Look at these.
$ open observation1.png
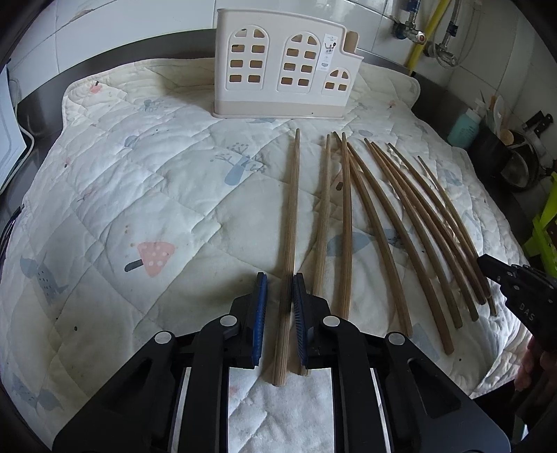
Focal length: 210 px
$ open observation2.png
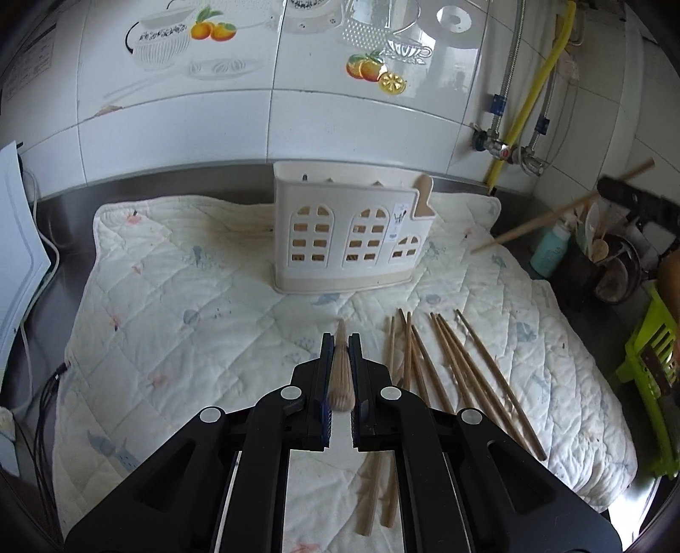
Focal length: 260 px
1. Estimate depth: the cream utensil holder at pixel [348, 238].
279 mm
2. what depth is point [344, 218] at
261 mm
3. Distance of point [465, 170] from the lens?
459 mm
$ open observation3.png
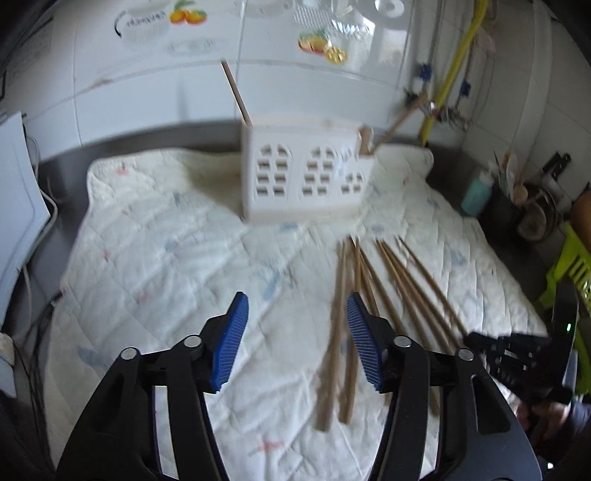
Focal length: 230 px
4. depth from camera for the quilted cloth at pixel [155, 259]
246 mm
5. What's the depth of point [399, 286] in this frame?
266 mm
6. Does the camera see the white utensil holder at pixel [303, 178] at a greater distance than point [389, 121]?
no
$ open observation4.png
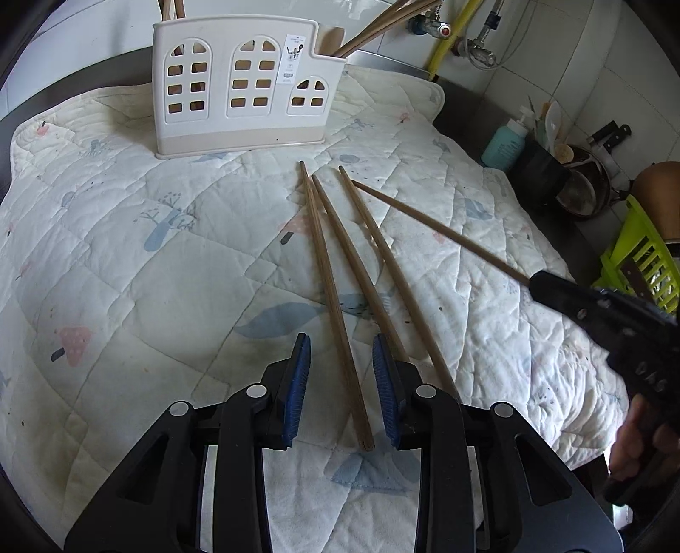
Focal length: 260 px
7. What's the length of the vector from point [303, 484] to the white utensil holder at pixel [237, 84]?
290 mm
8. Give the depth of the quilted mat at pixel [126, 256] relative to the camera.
131 mm
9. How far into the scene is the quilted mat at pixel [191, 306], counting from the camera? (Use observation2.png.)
267 mm
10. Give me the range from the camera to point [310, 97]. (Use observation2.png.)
309 mm
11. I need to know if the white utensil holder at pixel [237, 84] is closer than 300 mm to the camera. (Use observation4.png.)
yes
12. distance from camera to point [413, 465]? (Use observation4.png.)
107 mm
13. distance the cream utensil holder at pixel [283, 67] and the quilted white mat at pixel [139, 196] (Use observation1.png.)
206 mm
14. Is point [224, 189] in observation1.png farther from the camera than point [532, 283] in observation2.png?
no
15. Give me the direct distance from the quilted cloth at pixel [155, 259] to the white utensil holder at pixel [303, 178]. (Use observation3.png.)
218 mm
